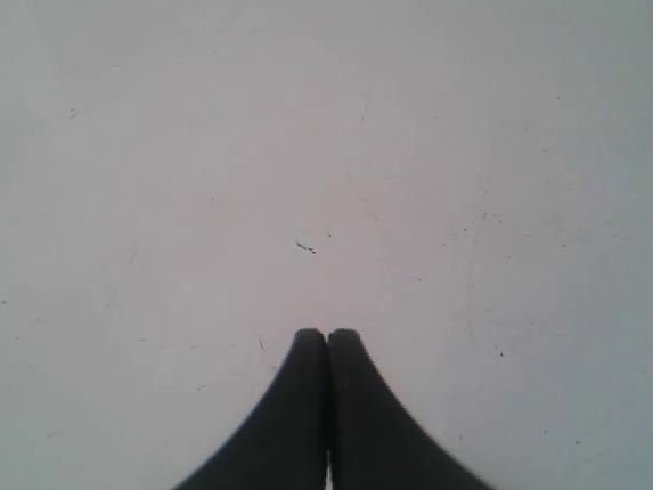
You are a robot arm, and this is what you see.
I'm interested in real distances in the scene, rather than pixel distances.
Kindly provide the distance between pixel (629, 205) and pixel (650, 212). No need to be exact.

roughly 0.01 m

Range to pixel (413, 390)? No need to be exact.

roughly 0.26 m

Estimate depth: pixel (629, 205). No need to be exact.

roughly 0.34 m

